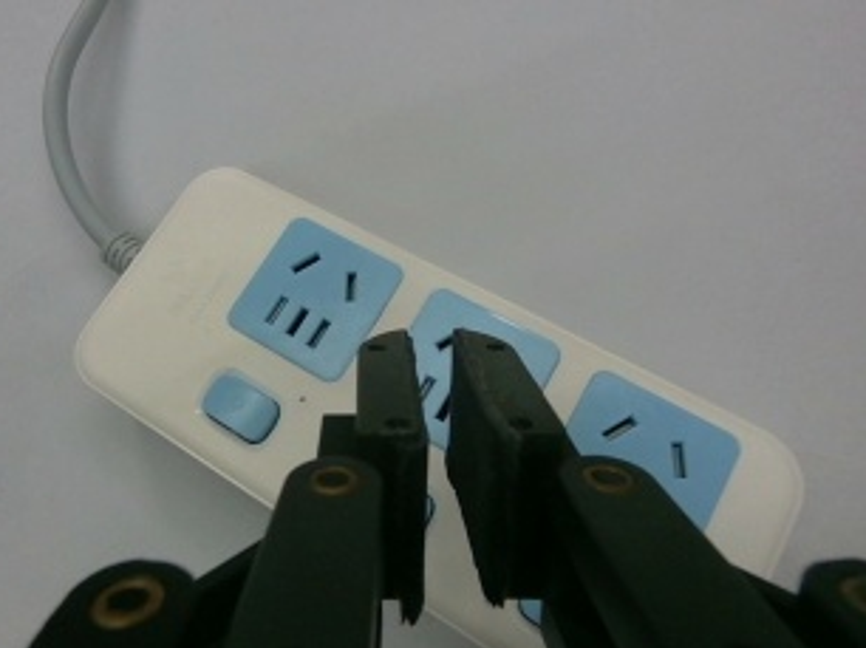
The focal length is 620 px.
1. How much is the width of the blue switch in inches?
~0.5 inches
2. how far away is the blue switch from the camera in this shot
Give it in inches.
~5.7 inches
